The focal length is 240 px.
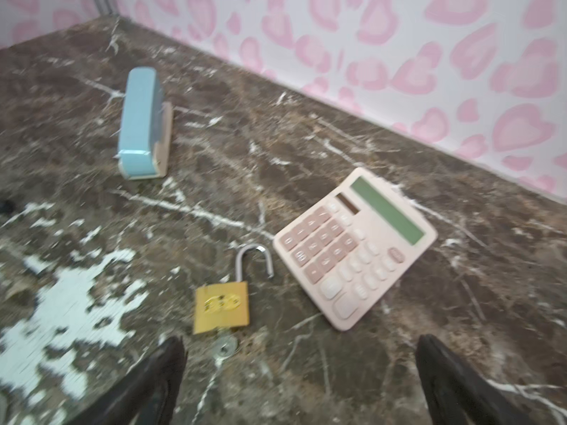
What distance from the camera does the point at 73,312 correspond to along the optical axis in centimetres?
23.5

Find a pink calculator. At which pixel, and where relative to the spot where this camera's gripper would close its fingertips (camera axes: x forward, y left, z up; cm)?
(355, 246), offset (16.2, -7.3, 1.6)

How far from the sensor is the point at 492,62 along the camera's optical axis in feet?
1.03

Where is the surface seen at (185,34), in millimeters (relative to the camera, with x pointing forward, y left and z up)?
(554, 219, 374)

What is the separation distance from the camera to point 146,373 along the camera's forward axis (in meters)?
0.08

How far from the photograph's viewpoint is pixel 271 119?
16.04 inches

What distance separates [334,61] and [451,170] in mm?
268

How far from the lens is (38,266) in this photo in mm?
257

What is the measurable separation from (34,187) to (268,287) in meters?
0.31

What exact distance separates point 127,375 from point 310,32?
1.616ft

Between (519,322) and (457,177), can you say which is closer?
(519,322)

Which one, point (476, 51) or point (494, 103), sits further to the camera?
point (494, 103)

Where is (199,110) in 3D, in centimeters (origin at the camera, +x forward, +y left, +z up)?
(40.8, 13.8, 15.9)

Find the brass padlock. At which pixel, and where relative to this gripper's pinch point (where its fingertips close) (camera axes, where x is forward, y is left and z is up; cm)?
[222,307], offset (13.0, 6.1, -3.1)

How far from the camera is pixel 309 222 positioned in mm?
274

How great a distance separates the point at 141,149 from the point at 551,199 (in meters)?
0.58

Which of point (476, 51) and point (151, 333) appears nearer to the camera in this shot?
point (151, 333)

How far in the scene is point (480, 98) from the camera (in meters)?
0.34

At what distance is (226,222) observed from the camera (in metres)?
0.29
